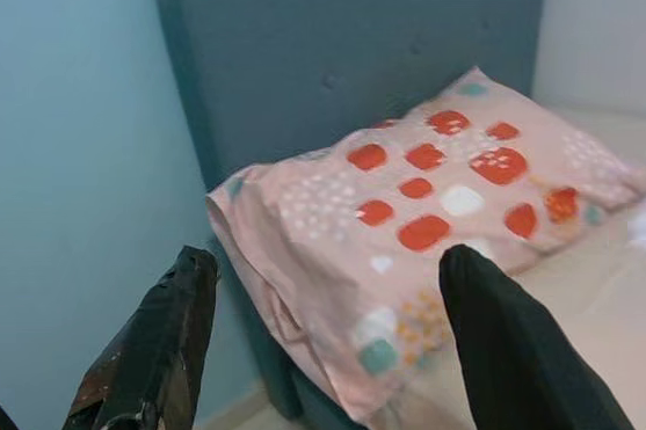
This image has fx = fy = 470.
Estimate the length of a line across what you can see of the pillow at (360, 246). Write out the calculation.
Real size ~ 59.2 cm
Edge pixels: (267, 323), (535, 105)
Size in pixels = sqrt((535 - 267)**2 + (323 - 105)**2) = 345 px
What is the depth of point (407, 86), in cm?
88.2
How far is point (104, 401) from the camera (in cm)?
6.4
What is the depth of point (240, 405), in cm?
109.0
